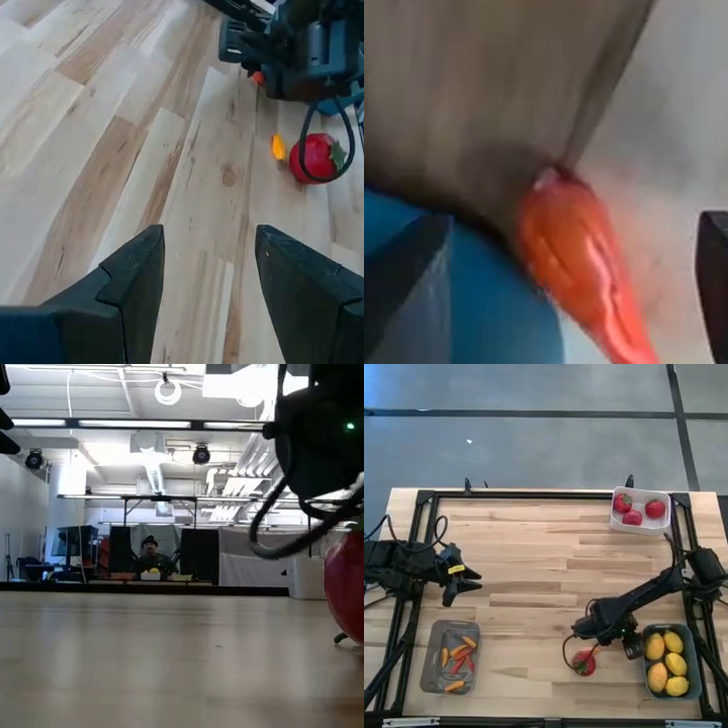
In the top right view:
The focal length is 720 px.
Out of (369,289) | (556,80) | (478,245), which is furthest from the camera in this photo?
(478,245)

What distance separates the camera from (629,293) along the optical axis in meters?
0.129

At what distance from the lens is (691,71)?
0.096 metres

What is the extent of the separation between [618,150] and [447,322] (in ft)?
0.119

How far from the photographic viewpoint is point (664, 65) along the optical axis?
96 mm

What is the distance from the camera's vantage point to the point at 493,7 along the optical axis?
95 mm

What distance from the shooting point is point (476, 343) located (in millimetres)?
110

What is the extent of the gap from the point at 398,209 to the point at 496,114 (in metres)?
0.025

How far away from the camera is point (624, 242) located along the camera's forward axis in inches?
5.13

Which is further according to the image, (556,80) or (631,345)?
(631,345)

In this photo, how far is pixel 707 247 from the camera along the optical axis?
0.104m

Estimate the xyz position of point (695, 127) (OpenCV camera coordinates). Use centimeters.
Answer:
(2.1, -0.8, 10.4)

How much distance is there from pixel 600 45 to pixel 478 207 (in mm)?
47

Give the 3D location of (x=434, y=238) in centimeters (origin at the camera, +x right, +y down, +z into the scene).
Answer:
(-1.5, 0.7, 9.5)

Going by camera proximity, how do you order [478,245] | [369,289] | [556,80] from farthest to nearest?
[478,245]
[556,80]
[369,289]

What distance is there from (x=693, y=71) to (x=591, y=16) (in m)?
0.016

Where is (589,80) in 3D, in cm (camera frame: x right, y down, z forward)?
(0.6, -1.4, 10.2)

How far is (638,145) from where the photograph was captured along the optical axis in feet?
0.360

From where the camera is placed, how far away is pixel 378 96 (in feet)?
0.377

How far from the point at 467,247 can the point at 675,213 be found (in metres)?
0.035

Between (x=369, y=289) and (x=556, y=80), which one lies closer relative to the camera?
(x=369, y=289)

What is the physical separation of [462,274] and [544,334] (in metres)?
0.020
